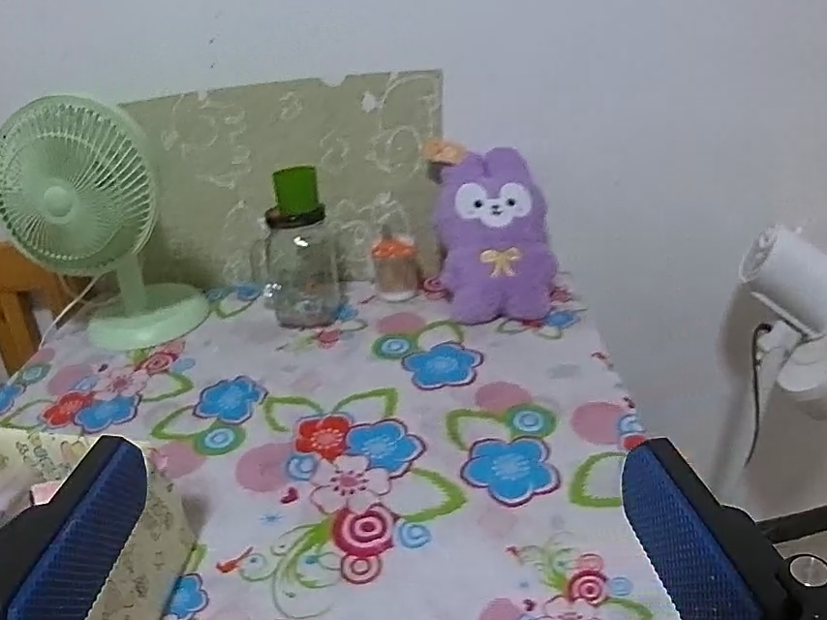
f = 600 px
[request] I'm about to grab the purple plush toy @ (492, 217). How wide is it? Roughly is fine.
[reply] 5 in
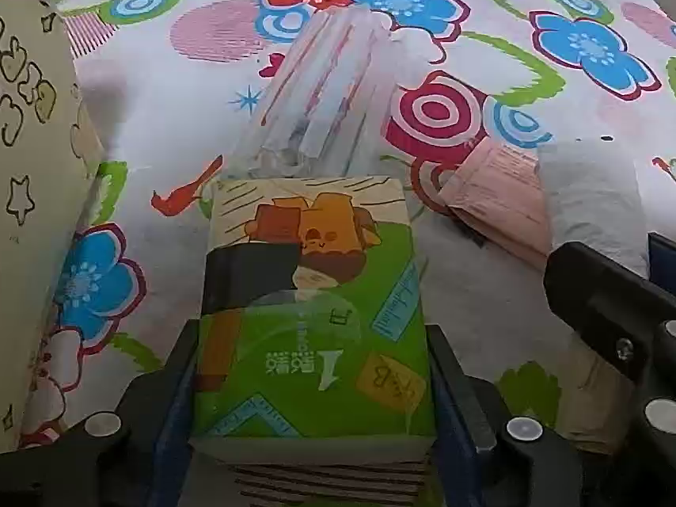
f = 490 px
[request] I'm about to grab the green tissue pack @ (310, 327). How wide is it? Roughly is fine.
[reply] 2 in
